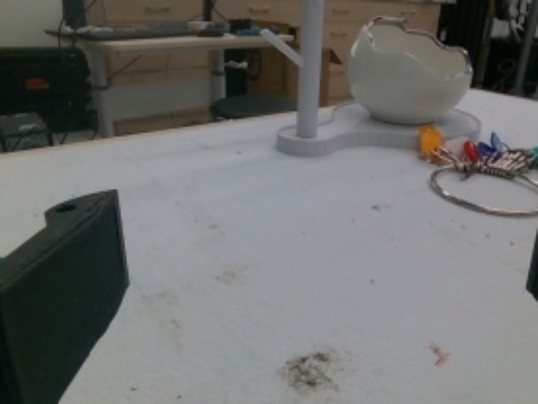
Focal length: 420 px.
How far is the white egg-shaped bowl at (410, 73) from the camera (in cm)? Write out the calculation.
Real size ≈ 12.2 cm
Edges: (352, 51), (457, 102)
Size in the image = √((457 - 352)² + (102 - 51)²) = 117 px
Depth = focal length · real size / size in the image = 420 · 12.2 / 117 = 43.8 cm
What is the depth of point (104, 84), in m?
1.67
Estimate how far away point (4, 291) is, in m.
0.05
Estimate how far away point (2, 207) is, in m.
0.27
